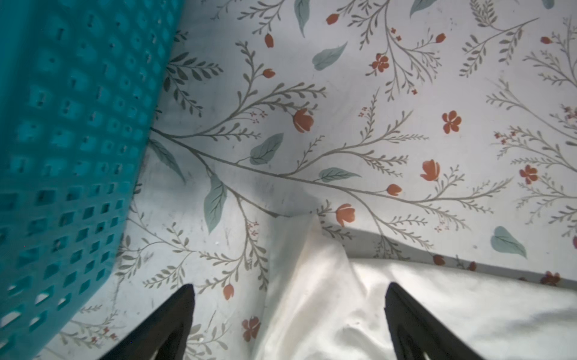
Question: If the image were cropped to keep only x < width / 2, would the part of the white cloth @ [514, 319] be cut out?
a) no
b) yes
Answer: b

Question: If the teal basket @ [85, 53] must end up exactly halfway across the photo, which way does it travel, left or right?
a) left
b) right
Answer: b

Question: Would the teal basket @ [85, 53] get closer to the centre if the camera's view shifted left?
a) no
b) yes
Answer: b

